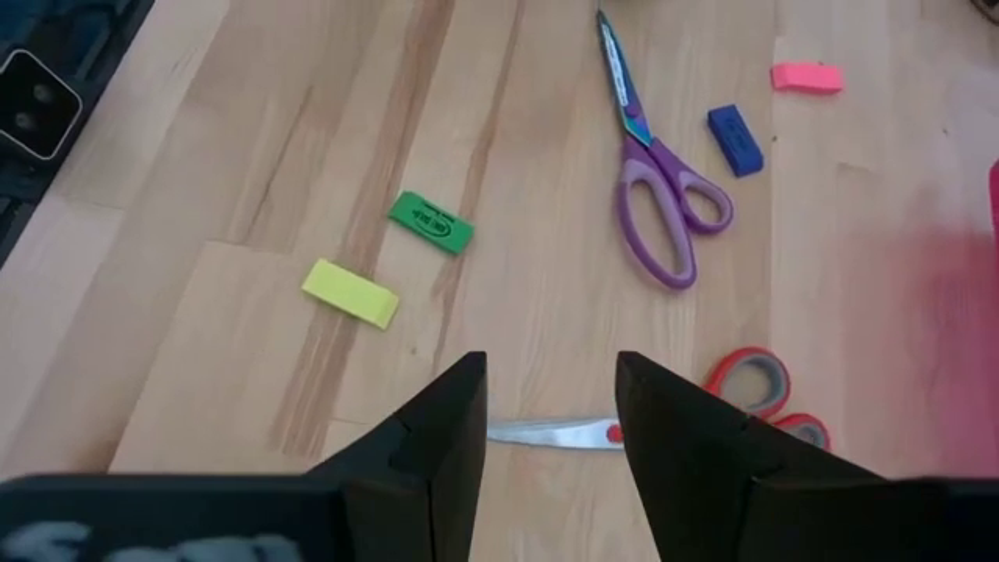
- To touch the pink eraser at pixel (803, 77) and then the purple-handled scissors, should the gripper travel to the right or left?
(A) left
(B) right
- A
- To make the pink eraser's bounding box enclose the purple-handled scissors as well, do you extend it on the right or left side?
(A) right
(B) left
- B
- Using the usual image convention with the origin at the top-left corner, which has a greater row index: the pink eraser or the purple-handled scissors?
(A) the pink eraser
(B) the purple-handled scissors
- B
